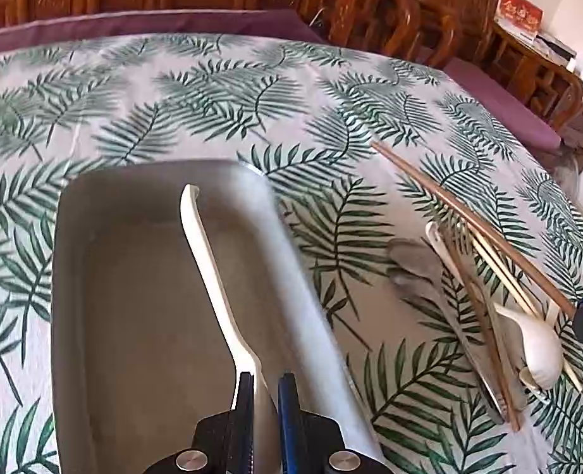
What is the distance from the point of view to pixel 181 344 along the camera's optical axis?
0.202 metres

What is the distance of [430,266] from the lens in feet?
0.983

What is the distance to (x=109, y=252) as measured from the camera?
0.228 metres

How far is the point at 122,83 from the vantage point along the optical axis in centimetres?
38.9

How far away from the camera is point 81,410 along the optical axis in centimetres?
15.2

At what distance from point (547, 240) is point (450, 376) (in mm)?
270

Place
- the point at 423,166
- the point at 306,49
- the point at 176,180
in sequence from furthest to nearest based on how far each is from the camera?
the point at 306,49 > the point at 423,166 > the point at 176,180

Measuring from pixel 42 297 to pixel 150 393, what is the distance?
3.68 inches

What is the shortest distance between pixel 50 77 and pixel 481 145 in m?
0.577

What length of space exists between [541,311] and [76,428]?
370 millimetres

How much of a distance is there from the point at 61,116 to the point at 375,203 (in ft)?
1.030

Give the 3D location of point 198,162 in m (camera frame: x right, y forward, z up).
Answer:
(-0.056, 0.231, 0.046)

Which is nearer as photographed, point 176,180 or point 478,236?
point 176,180

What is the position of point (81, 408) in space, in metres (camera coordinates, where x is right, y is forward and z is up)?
(-0.100, 0.153, -0.080)

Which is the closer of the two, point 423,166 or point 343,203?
point 343,203

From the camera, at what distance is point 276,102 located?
1.371 feet

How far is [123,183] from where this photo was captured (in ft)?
0.713

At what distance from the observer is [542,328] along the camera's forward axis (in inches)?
10.05

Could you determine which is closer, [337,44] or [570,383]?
[570,383]

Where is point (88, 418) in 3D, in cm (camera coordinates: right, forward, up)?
(-9.9, 15.6, -8.6)

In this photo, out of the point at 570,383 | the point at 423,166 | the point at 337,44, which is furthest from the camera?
the point at 337,44

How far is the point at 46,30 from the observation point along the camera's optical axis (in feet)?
2.509

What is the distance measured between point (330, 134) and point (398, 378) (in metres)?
0.263
